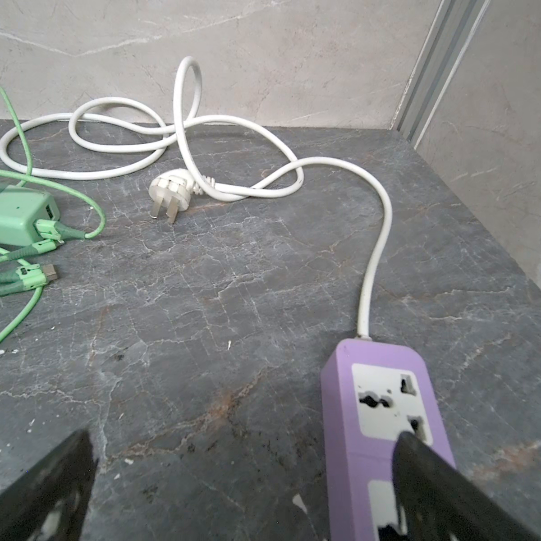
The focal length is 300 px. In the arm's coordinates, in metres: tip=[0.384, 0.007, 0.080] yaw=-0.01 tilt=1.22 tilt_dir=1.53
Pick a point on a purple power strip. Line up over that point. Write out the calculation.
Purple power strip: at (358, 455)
Spot straight below the gripper: (230, 490)
Error right in the image: about 0.055 m
Error up in the image: about 0.007 m
Image right, in the arm's axes = (cos(yaw), sin(yaw)) = (cos(-0.01), sin(-0.01)) = (1.000, -0.010)
Image up, in the arm's axes = (-sin(yaw), cos(yaw)) = (0.010, 1.000)
Move = error right * image right + error up * image up = 0.055 * (1.000, -0.010) + 0.007 * (0.010, 1.000) = (0.055, 0.006) m
Goal = tip + move = (0.384, 0.007) + (0.055, 0.006) = (0.439, 0.013) m
Distance to move = sqrt(0.055^2 + 0.006^2) = 0.055 m
Already lined up (within 0.02 m)? 0.055 >= 0.02, so no
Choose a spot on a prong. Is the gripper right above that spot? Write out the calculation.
Prong: at (174, 201)
Spot straight below the gripper: (230, 490)
Error right in the image: about -0.051 m
Error up in the image: about 0.185 m
Image right, in the arm's axes = (cos(yaw), sin(yaw)) = (cos(-0.01), sin(-0.01)) = (1.000, -0.010)
Image up, in the arm's axes = (-sin(yaw), cos(yaw)) = (0.010, 1.000)
Move = error right * image right + error up * image up = -0.051 * (1.000, -0.010) + 0.185 * (0.010, 1.000) = (-0.049, 0.186) m
Goal = tip + move = (0.384, 0.007) + (-0.049, 0.186) = (0.335, 0.193) m
Distance to move = sqrt((-0.049)^2 + 0.186^2) = 0.192 m
Lined up (within 0.02 m)? 0.192 >= 0.02, so no
